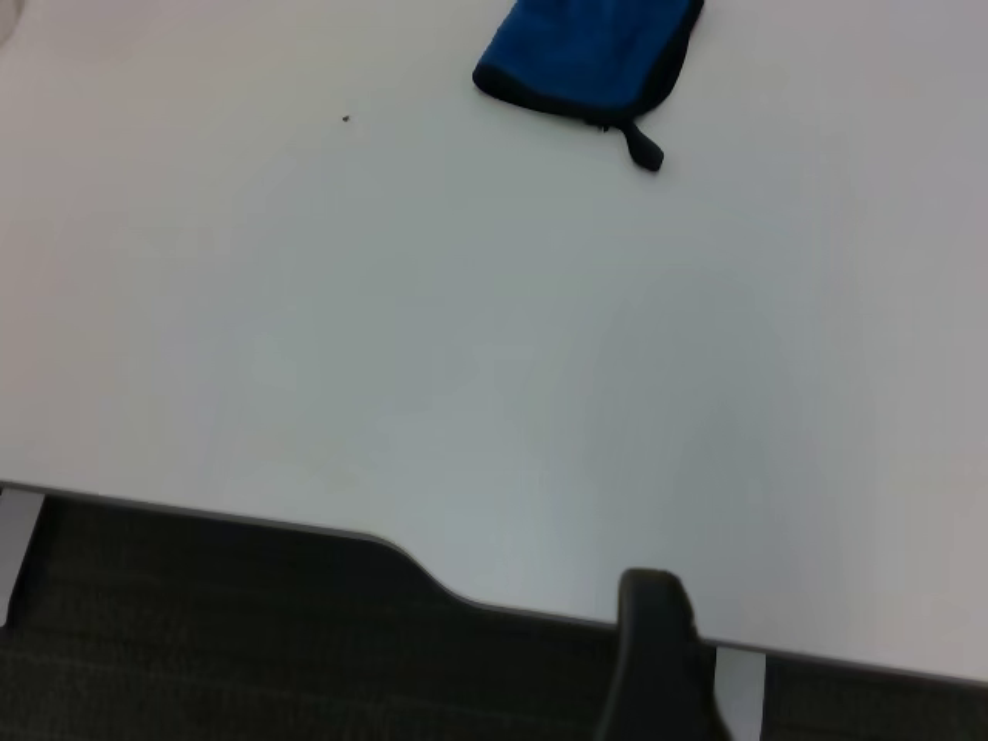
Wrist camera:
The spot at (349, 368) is 0 millimeters above the table.
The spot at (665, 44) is 15 millimeters above the table.
